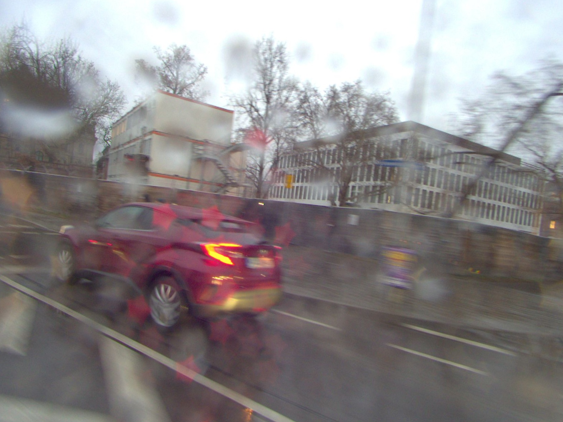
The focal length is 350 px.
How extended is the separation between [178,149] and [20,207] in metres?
20.8

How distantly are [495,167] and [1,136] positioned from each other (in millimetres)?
15875

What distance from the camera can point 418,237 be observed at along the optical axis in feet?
48.1

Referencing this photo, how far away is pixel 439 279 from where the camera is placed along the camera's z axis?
46.4 ft

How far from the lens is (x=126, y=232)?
481cm

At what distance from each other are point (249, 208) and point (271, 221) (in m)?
1.93

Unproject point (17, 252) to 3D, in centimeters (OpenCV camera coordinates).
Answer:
(-410, 62, 531)

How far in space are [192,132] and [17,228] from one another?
21585mm

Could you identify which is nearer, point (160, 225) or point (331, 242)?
point (160, 225)

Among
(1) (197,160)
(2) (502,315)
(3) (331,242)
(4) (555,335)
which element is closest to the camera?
(4) (555,335)

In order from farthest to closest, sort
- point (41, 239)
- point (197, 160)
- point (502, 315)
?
1. point (197, 160)
2. point (502, 315)
3. point (41, 239)

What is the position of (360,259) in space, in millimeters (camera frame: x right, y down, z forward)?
(3363, 2011, 15232)

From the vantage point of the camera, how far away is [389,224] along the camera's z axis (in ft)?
49.7

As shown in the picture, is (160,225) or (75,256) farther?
(75,256)

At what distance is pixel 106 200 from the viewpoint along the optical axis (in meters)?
17.3

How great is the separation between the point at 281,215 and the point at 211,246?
1492cm

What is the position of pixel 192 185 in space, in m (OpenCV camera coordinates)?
(-6.67, -1.84, 26.28)

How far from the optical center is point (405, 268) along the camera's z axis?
791cm

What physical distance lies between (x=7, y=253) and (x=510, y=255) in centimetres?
1779

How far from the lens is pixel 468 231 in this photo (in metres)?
14.1

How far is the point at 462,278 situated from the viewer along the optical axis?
13.8 meters

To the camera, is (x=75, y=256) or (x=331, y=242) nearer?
(x=75, y=256)

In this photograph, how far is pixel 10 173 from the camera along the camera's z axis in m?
5.28
